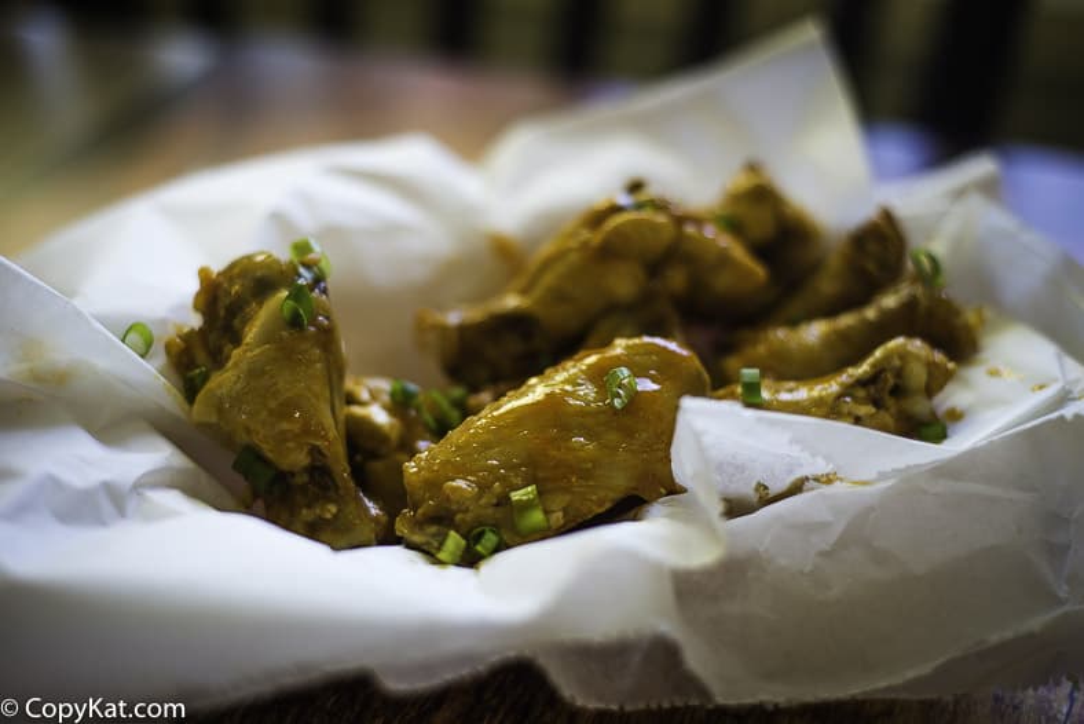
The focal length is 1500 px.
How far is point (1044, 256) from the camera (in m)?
0.42
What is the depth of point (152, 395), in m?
0.36
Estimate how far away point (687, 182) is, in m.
0.50
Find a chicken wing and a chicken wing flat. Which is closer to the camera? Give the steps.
Chicken wing: at (555, 448), depth: about 34.9 cm
Chicken wing flat: at (592, 288), depth: about 41.1 cm
Compare the depths: 34.9 < 41.1
Answer: chicken wing
